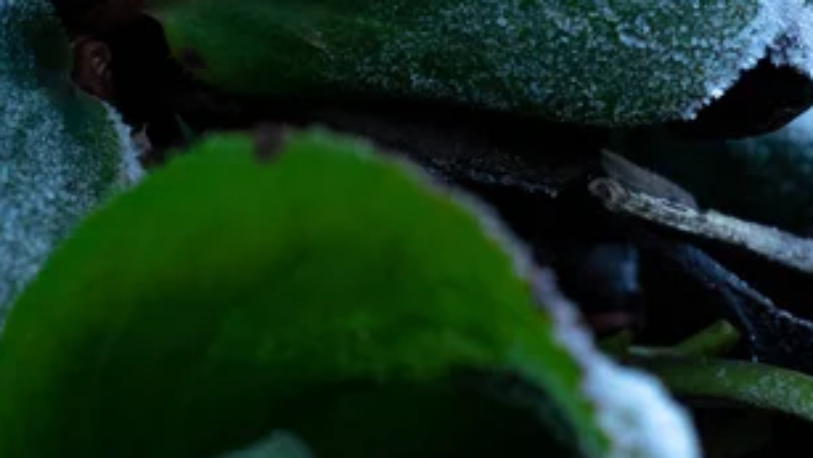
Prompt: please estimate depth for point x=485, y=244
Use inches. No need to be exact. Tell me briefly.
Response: It's 10 inches away.

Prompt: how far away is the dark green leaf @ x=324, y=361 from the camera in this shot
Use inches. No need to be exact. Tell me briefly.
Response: It's roughly 11 inches from the lens.

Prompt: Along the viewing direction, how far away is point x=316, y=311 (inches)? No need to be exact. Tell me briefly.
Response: Depth: 11 inches.

